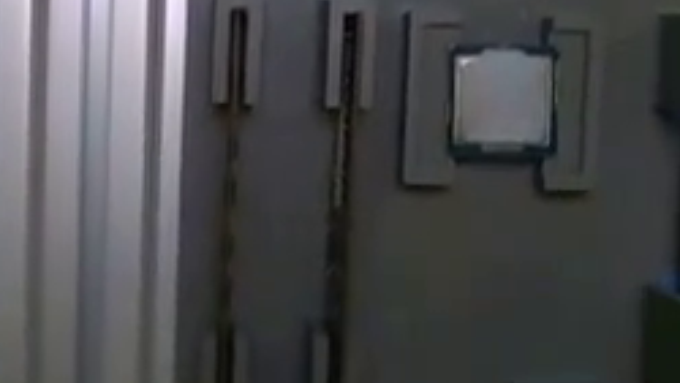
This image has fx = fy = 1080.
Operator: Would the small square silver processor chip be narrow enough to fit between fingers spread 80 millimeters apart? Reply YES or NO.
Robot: YES.
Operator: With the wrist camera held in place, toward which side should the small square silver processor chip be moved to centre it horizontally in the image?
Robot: left
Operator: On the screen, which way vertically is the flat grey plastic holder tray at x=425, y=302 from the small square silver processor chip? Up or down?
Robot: down
